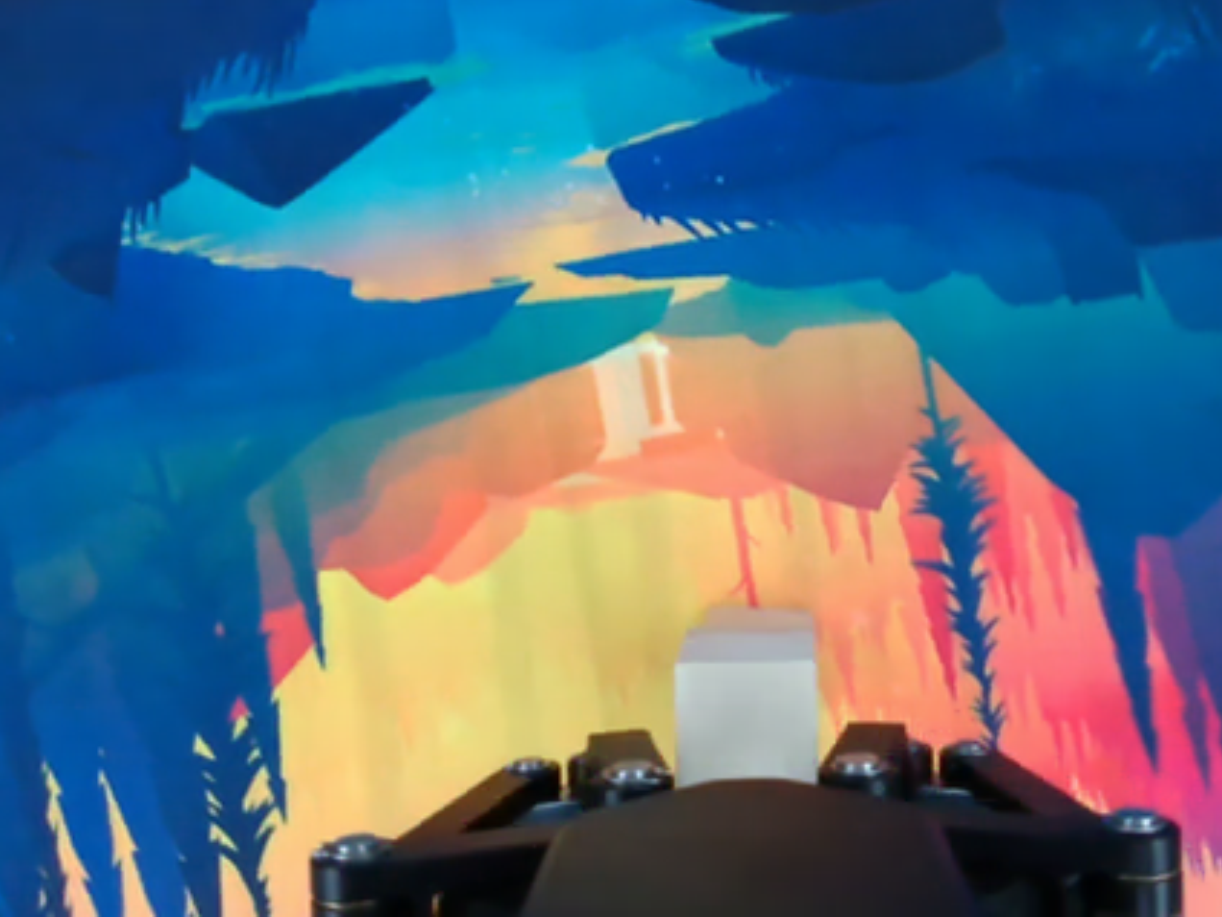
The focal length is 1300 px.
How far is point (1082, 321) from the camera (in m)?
0.35
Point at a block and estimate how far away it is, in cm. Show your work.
Pixel: (747, 673)
Endpoints: (675, 697), (819, 697)
Size in pixels = 819 − 675 = 144 px
Physical size ≈ 3.0 cm
Depth = focal length × physical size ÷ size in pixels = 1300 × 3.0 ÷ 144 = 27.1 cm
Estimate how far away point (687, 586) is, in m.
0.36
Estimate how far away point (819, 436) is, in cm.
35.6
